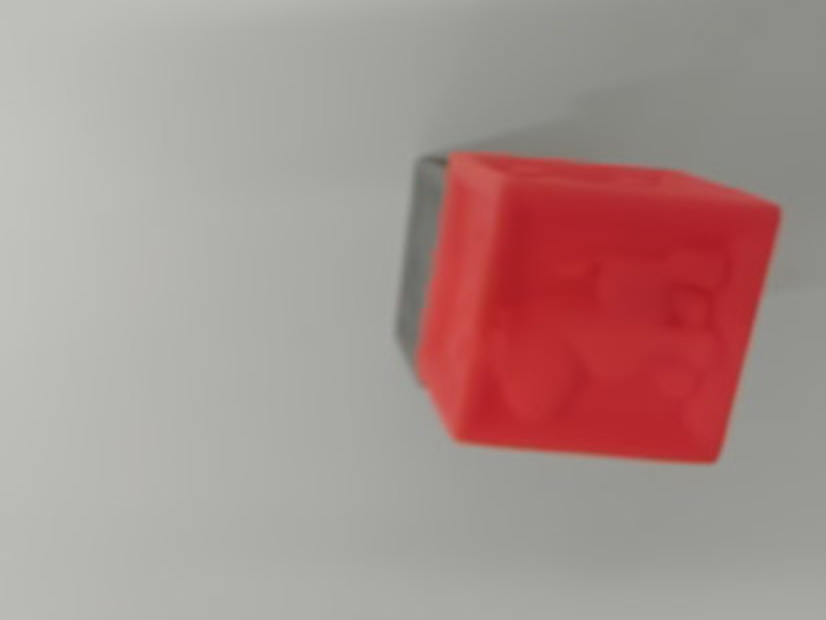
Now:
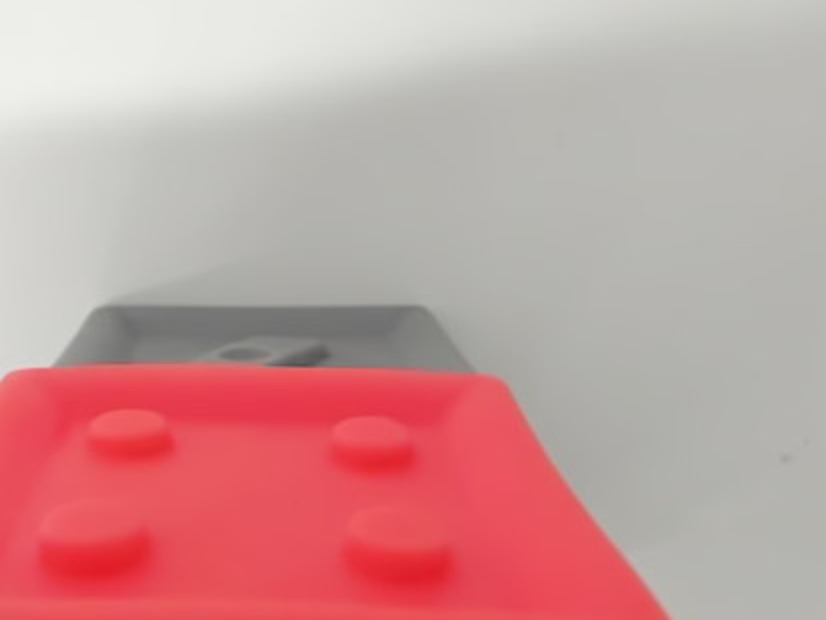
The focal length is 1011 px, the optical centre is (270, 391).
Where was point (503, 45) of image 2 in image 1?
[660, 25]
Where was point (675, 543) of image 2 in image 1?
hidden
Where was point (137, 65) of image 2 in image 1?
[460, 22]
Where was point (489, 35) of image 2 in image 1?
[653, 19]
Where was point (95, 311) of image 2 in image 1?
[419, 158]
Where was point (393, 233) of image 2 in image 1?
[587, 126]
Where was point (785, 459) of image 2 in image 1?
[792, 274]
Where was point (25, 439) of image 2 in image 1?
[502, 163]
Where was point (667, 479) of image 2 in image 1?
hidden
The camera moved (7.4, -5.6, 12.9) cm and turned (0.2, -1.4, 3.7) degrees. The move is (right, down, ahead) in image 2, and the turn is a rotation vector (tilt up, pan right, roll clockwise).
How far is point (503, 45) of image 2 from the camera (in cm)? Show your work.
Same point in image 1: (660, 25)
Lens distortion: small
With the camera's turn undone = (660, 25) rotated by (-0.2, 1.4, -3.7) degrees = (663, 0)
Shift in x = 663 - 503 = 160 px
Pixels from centre = 663 - 270 = 393 px
Depth = (focal length · move right - pixels from centre · move ahead) / shift = (1011 · 7.4 - 393 · 12.9) / 160 = (7481.4 - 5069.7) / 160 = 2411.7 / 160 = 15.1 cm
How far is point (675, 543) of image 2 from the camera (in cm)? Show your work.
Same point in image 1: hidden, so can't triangulate
Depth ≈ 17.8 cm
